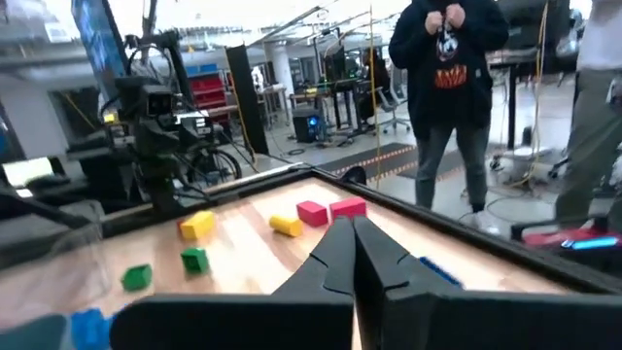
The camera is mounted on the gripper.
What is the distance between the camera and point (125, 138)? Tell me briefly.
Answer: Roughly 0.52 meters from the viewpoint.
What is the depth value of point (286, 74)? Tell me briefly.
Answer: 5.54 meters or so.
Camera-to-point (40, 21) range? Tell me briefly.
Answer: Maybe 4.07 meters.
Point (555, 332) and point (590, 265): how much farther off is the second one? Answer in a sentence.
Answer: It's 1.06 meters farther away.
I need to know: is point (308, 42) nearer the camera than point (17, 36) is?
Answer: No
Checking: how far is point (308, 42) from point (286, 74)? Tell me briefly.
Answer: 0.67 meters or so.
